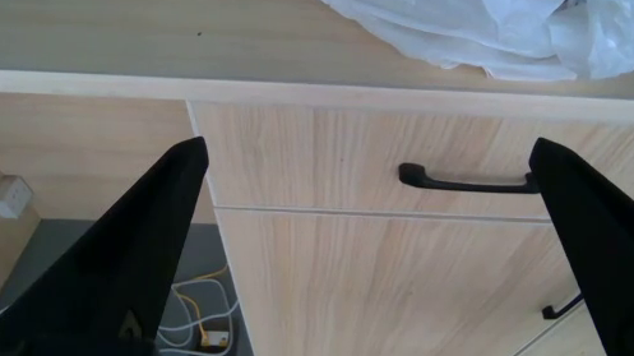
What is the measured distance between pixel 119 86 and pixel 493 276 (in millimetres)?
438

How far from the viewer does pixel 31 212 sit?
1281 mm

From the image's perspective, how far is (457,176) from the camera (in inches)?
14.08

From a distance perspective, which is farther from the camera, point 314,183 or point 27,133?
point 27,133

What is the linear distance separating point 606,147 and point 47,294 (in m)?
0.373

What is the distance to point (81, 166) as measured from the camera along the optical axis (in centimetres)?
112.3

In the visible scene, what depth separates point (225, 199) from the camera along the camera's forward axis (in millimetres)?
400

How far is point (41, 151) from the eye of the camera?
3.537 feet

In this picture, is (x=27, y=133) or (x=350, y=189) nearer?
(x=350, y=189)

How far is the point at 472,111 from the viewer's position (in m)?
0.300

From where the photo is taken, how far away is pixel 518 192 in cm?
35.0

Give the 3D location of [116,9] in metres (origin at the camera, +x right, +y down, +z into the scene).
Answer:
(-0.161, -0.136, 0.339)

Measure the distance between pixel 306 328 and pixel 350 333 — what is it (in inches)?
2.73

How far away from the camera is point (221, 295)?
118.1 centimetres

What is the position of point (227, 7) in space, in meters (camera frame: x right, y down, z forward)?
(-0.074, -0.142, 0.346)

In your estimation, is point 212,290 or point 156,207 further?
point 212,290

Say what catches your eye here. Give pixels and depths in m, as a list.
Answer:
- black handle (470, 186): 0.349 m

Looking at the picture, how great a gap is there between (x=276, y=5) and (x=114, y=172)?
94.6cm
